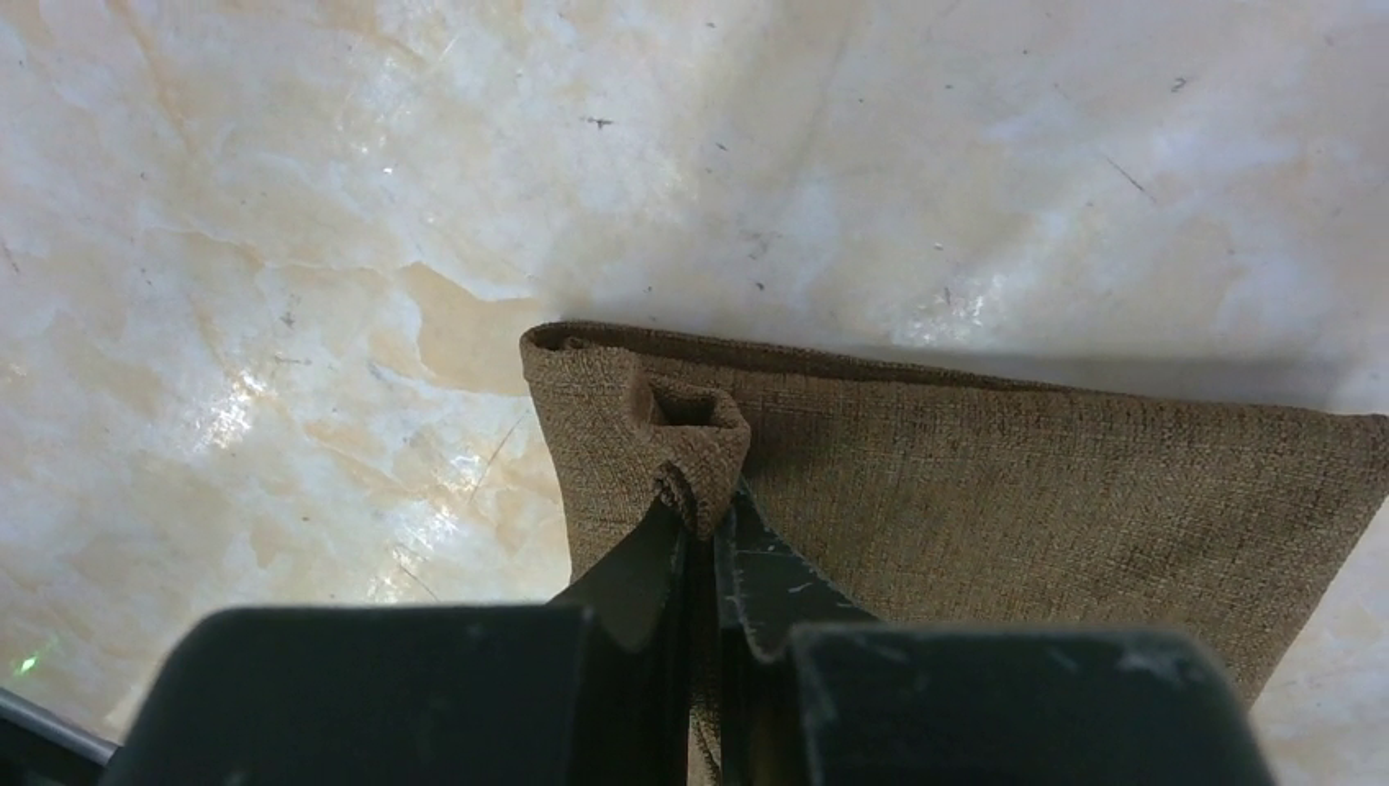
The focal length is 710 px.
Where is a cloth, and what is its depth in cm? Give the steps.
Location: (991, 500)
Endpoints: (555, 468), (1341, 561)
Size in the image = √((1341 - 555)² + (561 - 468)²) = 791 px
Real size ≈ 16.9 cm
Depth = focal length · real size / size in the image = 710 · 16.9 / 791 = 15.2 cm
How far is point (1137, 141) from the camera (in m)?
0.125
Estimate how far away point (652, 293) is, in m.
0.150
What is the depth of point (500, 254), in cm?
15.0
